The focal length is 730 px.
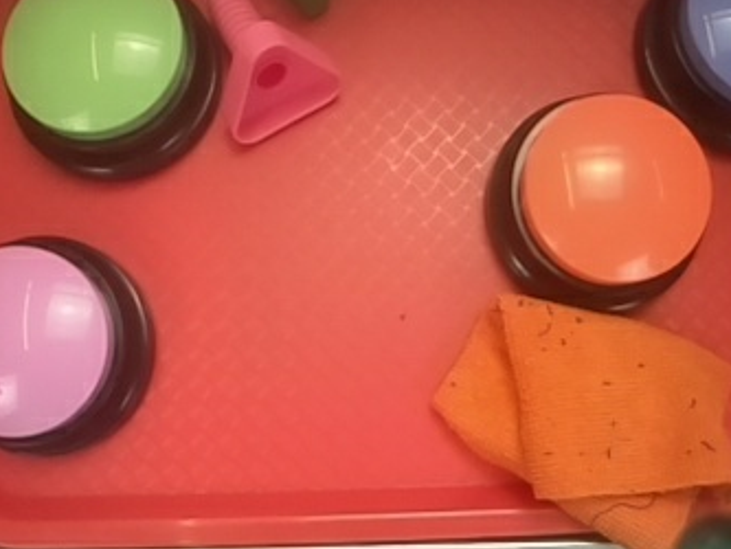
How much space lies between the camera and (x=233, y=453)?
0.280 meters

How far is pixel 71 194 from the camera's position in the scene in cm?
30.0

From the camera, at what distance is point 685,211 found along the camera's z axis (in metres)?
0.265

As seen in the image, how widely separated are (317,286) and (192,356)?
0.057 m

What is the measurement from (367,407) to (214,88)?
5.56 inches

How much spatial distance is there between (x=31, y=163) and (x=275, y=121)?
10.2 centimetres

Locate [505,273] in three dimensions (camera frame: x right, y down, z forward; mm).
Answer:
(57, -1, 295)

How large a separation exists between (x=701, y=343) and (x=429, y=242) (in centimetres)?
11.9

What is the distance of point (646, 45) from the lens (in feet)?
0.998

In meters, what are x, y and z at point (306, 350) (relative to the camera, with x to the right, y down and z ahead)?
(-0.024, 0.030, 0.288)

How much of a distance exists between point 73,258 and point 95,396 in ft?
0.172

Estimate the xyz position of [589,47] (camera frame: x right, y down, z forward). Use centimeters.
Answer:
(9.4, -9.6, 31.4)

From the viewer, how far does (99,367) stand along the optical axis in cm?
25.7

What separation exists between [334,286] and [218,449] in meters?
0.079

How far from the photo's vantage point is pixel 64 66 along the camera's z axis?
0.279 meters

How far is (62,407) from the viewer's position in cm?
25.3

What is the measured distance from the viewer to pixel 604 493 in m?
0.246

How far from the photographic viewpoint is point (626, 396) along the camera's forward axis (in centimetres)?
25.9
